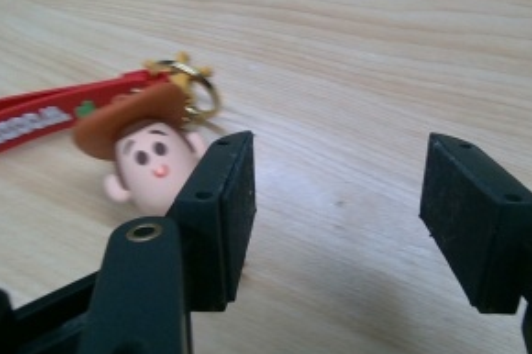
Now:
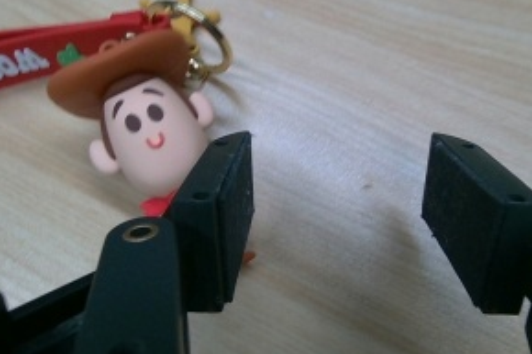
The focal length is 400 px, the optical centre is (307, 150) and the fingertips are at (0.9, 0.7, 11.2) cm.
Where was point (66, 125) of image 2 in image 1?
[84, 168]
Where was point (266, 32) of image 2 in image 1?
[250, 81]
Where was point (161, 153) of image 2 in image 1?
[166, 181]
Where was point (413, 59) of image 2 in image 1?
[376, 96]
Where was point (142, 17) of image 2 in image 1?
[146, 75]
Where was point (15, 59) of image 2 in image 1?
[41, 115]
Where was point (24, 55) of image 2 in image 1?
[48, 112]
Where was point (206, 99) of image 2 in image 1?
[201, 138]
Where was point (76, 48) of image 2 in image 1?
[92, 103]
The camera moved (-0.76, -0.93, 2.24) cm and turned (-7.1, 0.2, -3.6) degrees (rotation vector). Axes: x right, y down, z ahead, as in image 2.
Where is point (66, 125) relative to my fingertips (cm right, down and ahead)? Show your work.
Same point in image 1: (84, 168)
Lens distortion: small
Corrected for the turn = (84, 168) rotated by (7.1, -0.2, 3.6) degrees = (82, 104)
Parallax in y = 104 - 125 = -21 px
Pixels from centre = 104 - 150 = -46 px
Depth = (focal length × move down - pixels from centre × move ahead) / parallax = (400 × (-0.93) - (-46) × 2.24) / (-21) = (-372 - (-103.04)) / (-21) = -268.96 / (-21) = 12.8 cm
Right of the camera = (x - centre x) × depth / focal length = (66 - 307) × 12.8 / 400 = -7.7 cm
Down from the camera = (y - centre y) × depth / focal length = (125 - 150) × 12.8 / 400 = -0.8 cm
Offset = (right, down, depth) - fingertips = (-7.7, -0.8, 12.8) - (0.9, 0.7, 11.2) = (-8.6, -1.5, 1.6) cm
Is that point where the fingertips would close? no
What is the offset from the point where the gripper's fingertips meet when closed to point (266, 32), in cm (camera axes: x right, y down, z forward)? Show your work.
Same point in image 1: (250, 81)
Lens distortion: small
Corrected for the turn = (250, 81) rotated by (7.1, -0.2, 3.6) degrees = (253, 25)
Parallax in x = 253 - 266 = -13 px
Pixels from centre = 253 - 307 = -54 px
Depth = (focal length × move right - pixels from centre × move ahead) / parallax = (400 × (-0.76) - (-54) × 2.24) / (-13) = (-304 - (-120.96)) / (-13) = -183.04 / (-13) = 14.1 cm
Right of the camera = (x - centre x) × depth / focal length = (266 - 307) × 14.1 / 400 = -1.4 cm
Down from the camera = (y - centre y) × depth / focal length = (32 - 150) × 14.1 / 400 = -4.2 cm
Offset = (right, down, depth) - fingertips = (-1.4, -4.2, 14.1) - (0.9, 0.7, 11.2) = (-2.3, -4.9, 2.9) cm
Is that point where the fingertips would close? no
